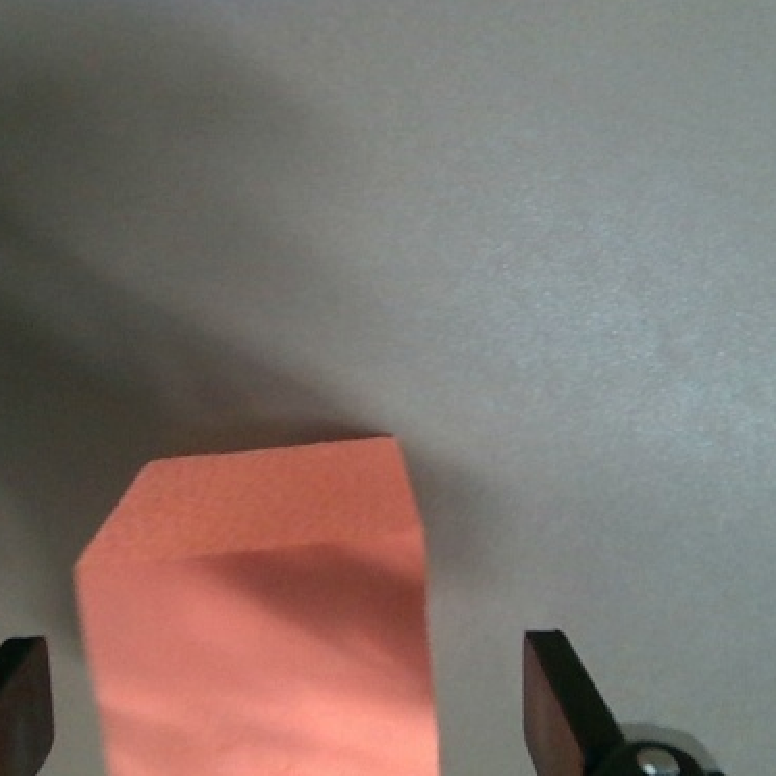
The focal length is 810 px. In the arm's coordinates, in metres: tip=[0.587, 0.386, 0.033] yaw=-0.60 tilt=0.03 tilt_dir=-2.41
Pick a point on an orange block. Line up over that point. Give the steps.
Orange block: at (250, 581)
Going straight down, the gripper lands at: (289, 643)
Offset right in the picture ≈ -0.004 m
Offset up in the picture ≈ 0.025 m
Picture right, in the arm's axes = (cos(yaw), sin(yaw)) = (cos(-0.60), sin(-0.60)) = (0.825, -0.565)
Picture up, in the arm's axes = (-sin(yaw), cos(yaw)) = (0.565, 0.825)
Move = offset right × picture right + offset up × picture up = -0.004 × (0.825, -0.565) + 0.025 × (0.565, 0.825) = (0.011, 0.023) m
Goal = tip + move = (0.587, 0.386) + (0.011, 0.023) = (0.598, 0.409) m
Distance to move = √(0.011² + 0.023²) = 0.025 m
Already lined up (within 0.02 m)? 0.025 ≥ 0.02, so no
